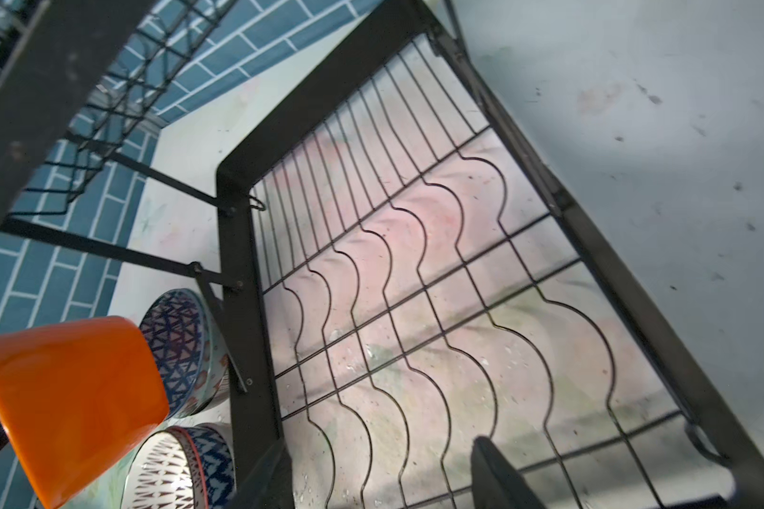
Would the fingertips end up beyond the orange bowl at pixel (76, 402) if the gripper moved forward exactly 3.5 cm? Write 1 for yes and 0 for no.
0

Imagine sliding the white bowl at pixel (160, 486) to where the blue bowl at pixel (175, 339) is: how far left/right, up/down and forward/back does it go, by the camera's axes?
1 cm right, then 13 cm up, then 1 cm forward

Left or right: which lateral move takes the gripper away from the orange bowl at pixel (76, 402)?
right

